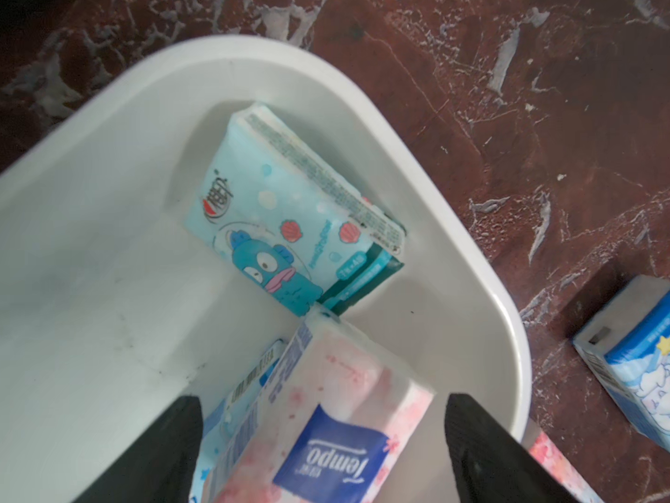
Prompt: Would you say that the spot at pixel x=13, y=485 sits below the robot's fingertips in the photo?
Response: Yes.

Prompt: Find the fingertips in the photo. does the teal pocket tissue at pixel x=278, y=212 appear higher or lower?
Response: In the photo, the teal pocket tissue at pixel x=278, y=212 appears higher than the fingertips.

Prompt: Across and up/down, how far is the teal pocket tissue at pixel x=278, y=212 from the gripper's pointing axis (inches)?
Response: You'd move 0.6 inches to the left and 1.8 inches up.

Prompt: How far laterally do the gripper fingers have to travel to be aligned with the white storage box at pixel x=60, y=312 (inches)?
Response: It comes to 4.6 inches to the left.

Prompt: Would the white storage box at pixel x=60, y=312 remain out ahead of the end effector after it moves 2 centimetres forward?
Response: Yes

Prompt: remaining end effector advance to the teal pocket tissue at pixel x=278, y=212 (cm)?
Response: Roughly 3.5 centimetres ahead of the tips.

